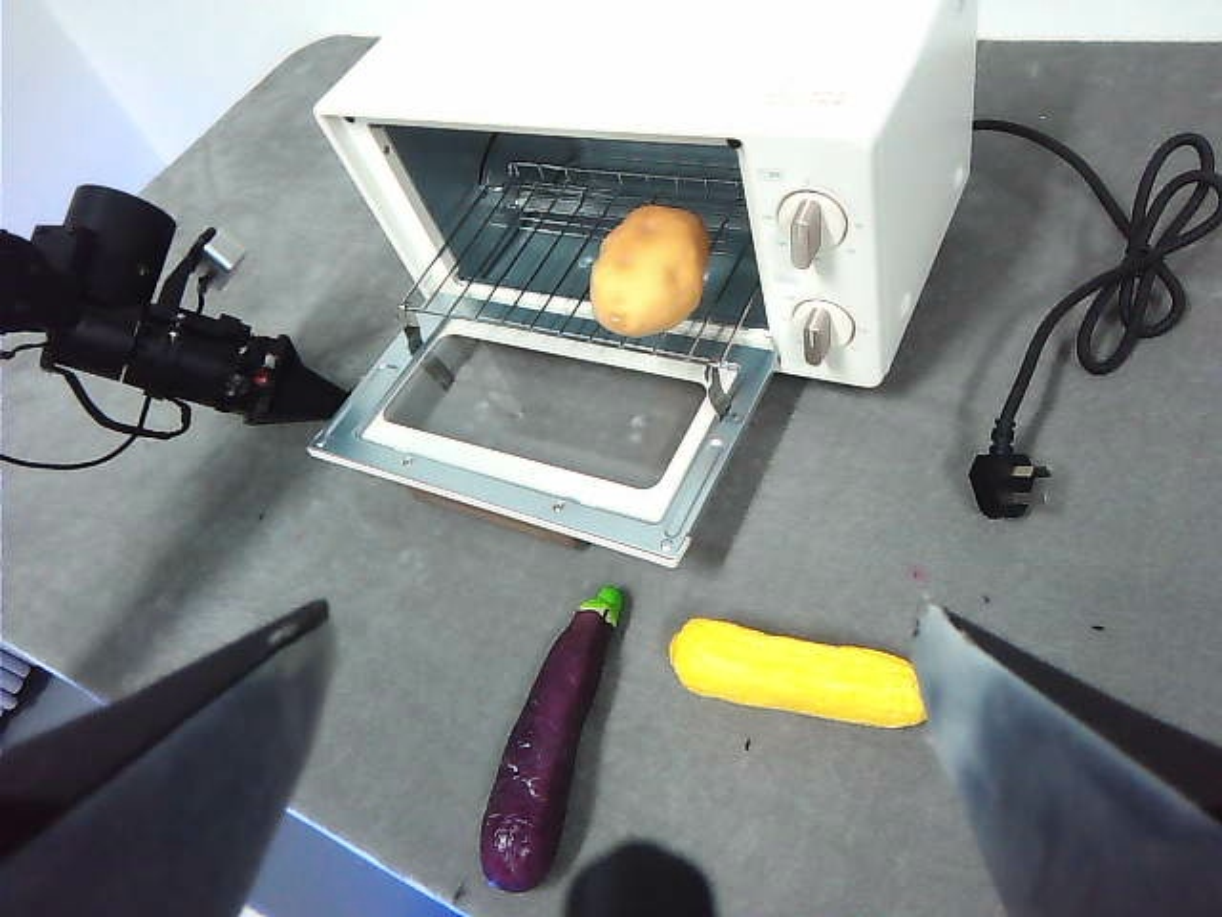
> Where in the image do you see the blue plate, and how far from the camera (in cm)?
Not visible
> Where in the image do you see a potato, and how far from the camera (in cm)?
[648, 272], 48.3 cm
